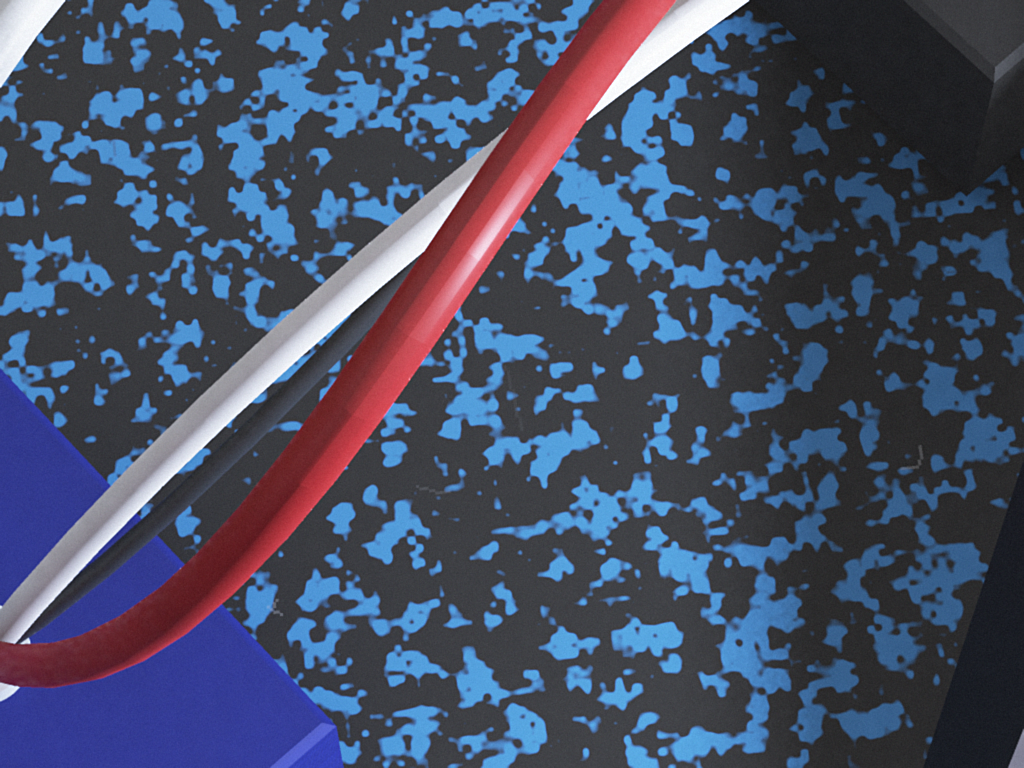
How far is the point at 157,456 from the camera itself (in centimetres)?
62.9

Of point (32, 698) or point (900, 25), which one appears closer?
point (32, 698)

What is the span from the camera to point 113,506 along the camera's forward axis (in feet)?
2.125

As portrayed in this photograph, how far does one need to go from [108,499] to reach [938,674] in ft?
0.777

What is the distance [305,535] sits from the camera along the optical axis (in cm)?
82.4

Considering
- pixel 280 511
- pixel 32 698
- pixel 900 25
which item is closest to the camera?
pixel 280 511

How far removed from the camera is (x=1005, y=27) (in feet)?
2.637

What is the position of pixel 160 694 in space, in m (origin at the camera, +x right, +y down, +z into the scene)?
(-0.072, 0.064, 0.743)

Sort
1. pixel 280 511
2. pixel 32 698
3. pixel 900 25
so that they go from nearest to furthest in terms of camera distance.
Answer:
1. pixel 280 511
2. pixel 32 698
3. pixel 900 25

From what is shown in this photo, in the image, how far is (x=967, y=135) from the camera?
0.830m

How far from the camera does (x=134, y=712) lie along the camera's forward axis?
2.433ft

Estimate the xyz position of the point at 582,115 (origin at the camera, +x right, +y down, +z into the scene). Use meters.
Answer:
(0.009, -0.036, 0.487)

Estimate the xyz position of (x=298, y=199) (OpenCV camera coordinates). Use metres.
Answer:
(-0.051, -0.044, 0.857)

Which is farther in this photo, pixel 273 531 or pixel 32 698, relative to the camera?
pixel 32 698

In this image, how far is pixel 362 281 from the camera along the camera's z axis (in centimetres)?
58.0

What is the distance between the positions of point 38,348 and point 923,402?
0.206 m

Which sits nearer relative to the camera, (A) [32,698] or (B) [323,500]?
(A) [32,698]

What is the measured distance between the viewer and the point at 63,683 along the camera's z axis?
0.638 m

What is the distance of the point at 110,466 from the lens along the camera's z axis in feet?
2.727

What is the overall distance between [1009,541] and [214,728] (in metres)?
0.416

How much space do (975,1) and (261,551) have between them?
345 millimetres

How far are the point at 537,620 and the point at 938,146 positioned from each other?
0.147 m

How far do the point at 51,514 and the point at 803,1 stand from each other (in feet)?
0.733
